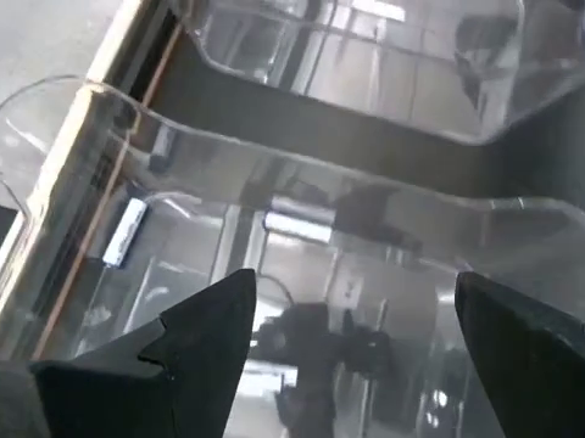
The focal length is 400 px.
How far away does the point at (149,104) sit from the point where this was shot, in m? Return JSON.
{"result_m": 0.283}
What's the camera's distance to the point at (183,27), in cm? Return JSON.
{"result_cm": 29.8}
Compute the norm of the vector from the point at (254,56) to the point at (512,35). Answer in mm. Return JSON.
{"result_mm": 201}
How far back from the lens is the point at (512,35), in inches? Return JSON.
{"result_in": 11.7}
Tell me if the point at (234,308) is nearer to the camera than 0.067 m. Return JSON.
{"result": false}
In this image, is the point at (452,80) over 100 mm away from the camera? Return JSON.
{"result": true}
